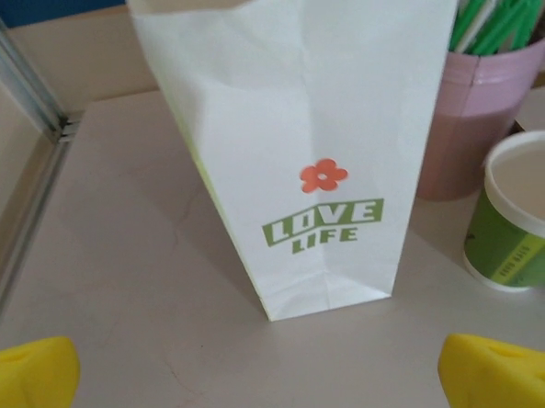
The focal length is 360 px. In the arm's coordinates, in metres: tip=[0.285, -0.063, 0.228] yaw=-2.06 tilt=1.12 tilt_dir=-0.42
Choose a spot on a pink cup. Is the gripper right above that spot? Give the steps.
Pink cup: at (482, 92)
Spot straight below the gripper: below the image
Error right in the image ~ 0.159 m
Error up in the image ~ 0.206 m
Image right, in the arm's axes = (cos(yaw), sin(yaw)) = (cos(-2.06), sin(-2.06)) = (-0.470, -0.883)
Image up, in the arm's axes = (-sin(yaw), cos(yaw)) = (0.883, -0.470)
Move = error right * image right + error up * image up = 0.159 * (-0.470, -0.883) + 0.206 * (0.883, -0.470) = (0.107, -0.237) m
Target = tip + move = (0.285, -0.063) + (0.107, -0.237) = (0.392, -0.300) m
Length of the move = sqrt(0.107**2 + (-0.237)**2) = 0.260 m
Lined up (within 0.02 m)? 0.260 >= 0.02, so no
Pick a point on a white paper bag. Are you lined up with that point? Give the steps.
White paper bag: at (300, 100)
Spot straight below the gripper: below the image
Error right in the image ~ 0.021 m
Error up in the image ~ 0.105 m
Image right, in the arm's axes = (cos(yaw), sin(yaw)) = (cos(-2.06), sin(-2.06)) = (-0.470, -0.883)
Image up, in the arm's axes = (-sin(yaw), cos(yaw)) = (0.883, -0.470)
Move = error right * image right + error up * image up = 0.021 * (-0.470, -0.883) + 0.105 * (0.883, -0.470) = (0.083, -0.068) m
Target = tip + move = (0.285, -0.063) + (0.083, -0.068) = (0.368, -0.131) m
Length of the move = sqrt(0.083**2 + (-0.068)**2) = 0.107 m
Lined up (within 0.02 m)? 0.107 >= 0.02, so no
